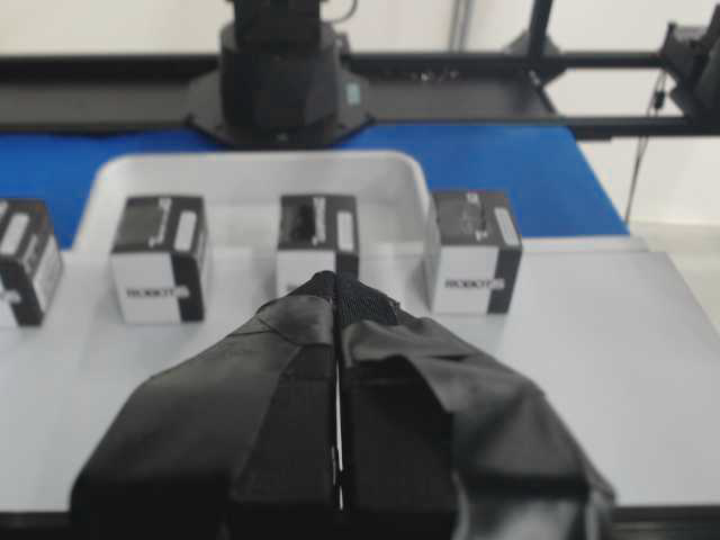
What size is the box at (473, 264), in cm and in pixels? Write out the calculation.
True size ≈ 7.5 cm
Endpoints: (473, 191), (473, 313)
Apparent size = 313 - 191 = 122 px
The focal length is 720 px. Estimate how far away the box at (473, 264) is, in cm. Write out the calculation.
Distance = focal length * true size / apparent size = 720 * 7.5 / 122 = 44.3 cm
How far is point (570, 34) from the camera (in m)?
1.613
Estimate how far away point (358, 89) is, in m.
0.806
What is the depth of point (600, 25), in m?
1.601
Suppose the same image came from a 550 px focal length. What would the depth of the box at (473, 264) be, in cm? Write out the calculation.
Distance = focal length * true size / apparent size = 550 * 7.5 / 122 = 33.8 cm
